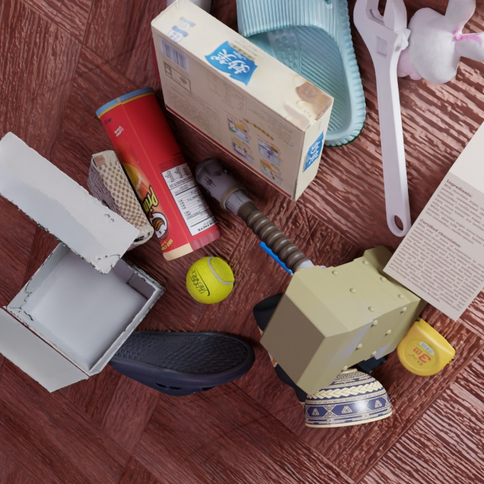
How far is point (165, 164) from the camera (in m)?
0.78
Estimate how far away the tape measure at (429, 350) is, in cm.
75.6
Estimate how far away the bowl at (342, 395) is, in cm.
79.9
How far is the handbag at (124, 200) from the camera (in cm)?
84.5
